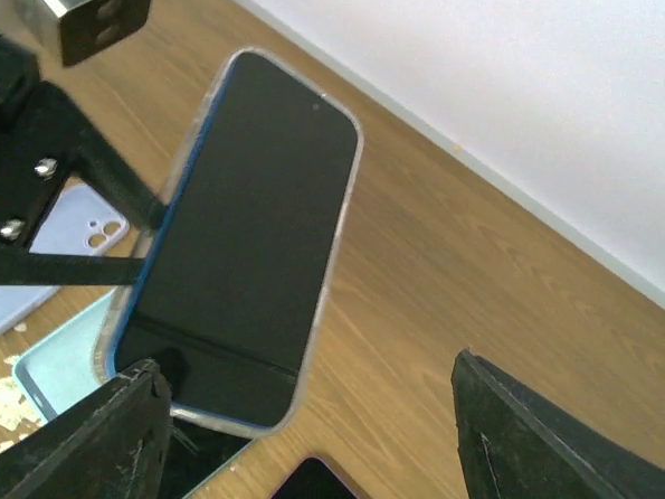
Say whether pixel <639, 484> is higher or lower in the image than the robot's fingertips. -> Pixel <639, 484> is lower in the image.
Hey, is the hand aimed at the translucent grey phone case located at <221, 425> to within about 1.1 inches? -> no
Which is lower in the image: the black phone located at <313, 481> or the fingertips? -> The black phone located at <313, 481> is lower in the image.
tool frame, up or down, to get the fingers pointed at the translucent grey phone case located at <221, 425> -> In the tool frame, pointing straight at the translucent grey phone case located at <221, 425> requires the gripper to move down.
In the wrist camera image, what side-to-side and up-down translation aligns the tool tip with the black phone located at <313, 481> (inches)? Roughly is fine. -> The move is 0 inches right and 9 inches down.
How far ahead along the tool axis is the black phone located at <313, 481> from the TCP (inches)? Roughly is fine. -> Roughly 5 inches ahead of the tips.
